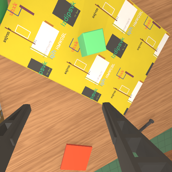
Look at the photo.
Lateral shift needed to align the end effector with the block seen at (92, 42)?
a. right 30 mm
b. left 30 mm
a. right 30 mm
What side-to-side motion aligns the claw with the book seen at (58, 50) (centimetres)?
left 1.5 cm
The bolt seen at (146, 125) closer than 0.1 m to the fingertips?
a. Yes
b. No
b. No
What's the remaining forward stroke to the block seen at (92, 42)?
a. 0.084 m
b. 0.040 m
a. 0.084 m
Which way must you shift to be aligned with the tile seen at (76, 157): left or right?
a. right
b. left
a. right
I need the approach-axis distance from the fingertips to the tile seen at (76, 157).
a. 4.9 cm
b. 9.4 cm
a. 4.9 cm
